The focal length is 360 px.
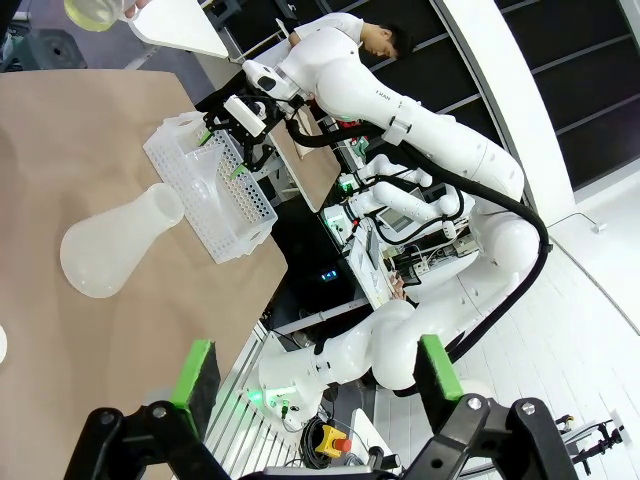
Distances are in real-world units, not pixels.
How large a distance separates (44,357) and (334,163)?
235.3 cm

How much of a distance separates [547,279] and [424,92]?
2.527 meters

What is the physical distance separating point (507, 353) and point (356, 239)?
1799mm

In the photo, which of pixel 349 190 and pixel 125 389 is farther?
pixel 349 190

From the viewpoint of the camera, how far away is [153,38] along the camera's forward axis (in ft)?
2.556

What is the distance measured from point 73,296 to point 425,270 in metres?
4.491

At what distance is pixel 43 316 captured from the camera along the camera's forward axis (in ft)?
1.028

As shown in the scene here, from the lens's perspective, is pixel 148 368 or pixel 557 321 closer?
pixel 148 368

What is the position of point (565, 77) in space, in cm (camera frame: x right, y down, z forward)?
(306.6, -209.9, 341.7)

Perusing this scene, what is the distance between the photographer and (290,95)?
0.583 m

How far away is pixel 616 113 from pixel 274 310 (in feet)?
16.063

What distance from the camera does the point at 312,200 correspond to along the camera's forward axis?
5.733 ft

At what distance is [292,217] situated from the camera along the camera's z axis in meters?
2.069

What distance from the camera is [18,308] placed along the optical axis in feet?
0.938

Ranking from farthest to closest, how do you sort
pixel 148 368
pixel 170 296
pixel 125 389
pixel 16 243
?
pixel 170 296 → pixel 148 368 → pixel 125 389 → pixel 16 243

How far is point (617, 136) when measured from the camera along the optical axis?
3.510m

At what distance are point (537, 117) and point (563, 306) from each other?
2.293 meters

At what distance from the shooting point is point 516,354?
263.3 cm

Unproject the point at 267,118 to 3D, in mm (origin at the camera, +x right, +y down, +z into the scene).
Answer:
(-88, -216, 583)

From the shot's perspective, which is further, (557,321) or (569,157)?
(569,157)

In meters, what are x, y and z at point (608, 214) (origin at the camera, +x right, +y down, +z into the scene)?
(3.413, -0.373, 3.295)

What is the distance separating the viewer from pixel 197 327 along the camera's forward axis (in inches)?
21.53

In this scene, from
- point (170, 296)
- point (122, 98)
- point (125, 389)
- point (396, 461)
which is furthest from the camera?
point (396, 461)
